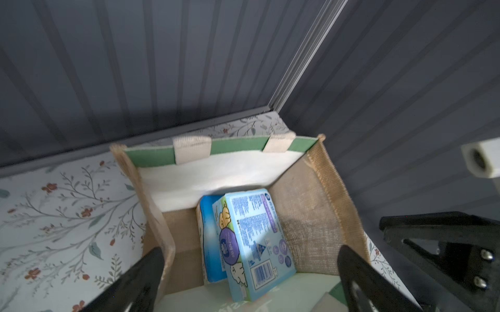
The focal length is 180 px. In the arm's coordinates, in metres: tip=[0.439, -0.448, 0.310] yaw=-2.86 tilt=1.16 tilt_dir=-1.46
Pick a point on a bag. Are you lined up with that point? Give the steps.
Bag: at (285, 164)
Going straight down, the gripper lands at: (192, 286)
Gap right in the picture ≈ 0.100 m
Gap up in the picture ≈ 0.146 m
Picture right, in the arm's axes = (cos(yaw), sin(yaw)) = (cos(-2.86), sin(-2.86)) = (-0.961, -0.278)
Picture up, in the arm's axes = (-sin(yaw), cos(yaw)) = (0.278, -0.961)
Move = gap right · picture right + gap up · picture up = 0.100 · (-0.961, -0.278) + 0.146 · (0.278, -0.961) = (-0.056, -0.168) m
New position = tip + move = (0.439, -0.448) + (-0.056, -0.168) = (0.383, -0.616) m
Distance to move = √((-0.056)² + (-0.168)²) = 0.177 m
Lined up (within 0.02 m)? 0.177 ≥ 0.02, so no
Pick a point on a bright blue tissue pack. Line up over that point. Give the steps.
Bright blue tissue pack: at (214, 271)
Going straight down, the gripper lands at: (192, 286)
Gap right in the picture ≈ 0.023 m
Gap up in the picture ≈ 0.015 m
Picture right, in the arm's axes = (cos(yaw), sin(yaw)) = (cos(-2.86), sin(-2.86)) = (-0.961, -0.278)
Picture up, in the arm's axes = (-sin(yaw), cos(yaw)) = (0.278, -0.961)
Move = gap right · picture right + gap up · picture up = 0.023 · (-0.961, -0.278) + 0.015 · (0.278, -0.961) = (-0.018, -0.021) m
New position = tip + move = (0.439, -0.448) + (-0.018, -0.021) = (0.421, -0.469) m
Distance to move = √((-0.018)² + (-0.021)²) = 0.028 m
Lined up already (within 0.02 m)? 0.028 ≥ 0.02, so no
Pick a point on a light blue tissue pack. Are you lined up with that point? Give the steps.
Light blue tissue pack: at (256, 256)
Going straight down, the gripper lands at: (192, 286)
Gap right in the picture ≈ 0.070 m
Gap up in the picture ≈ 0.029 m
Picture right, in the arm's axes = (cos(yaw), sin(yaw)) = (cos(-2.86), sin(-2.86)) = (-0.961, -0.278)
Picture up, in the arm's axes = (-sin(yaw), cos(yaw)) = (0.278, -0.961)
Move = gap right · picture right + gap up · picture up = 0.070 · (-0.961, -0.278) + 0.029 · (0.278, -0.961) = (-0.059, -0.047) m
New position = tip + move = (0.439, -0.448) + (-0.059, -0.047) = (0.380, -0.495) m
Distance to move = √((-0.059)² + (-0.047)²) = 0.075 m
Lined up (within 0.02 m)? 0.075 ≥ 0.02, so no
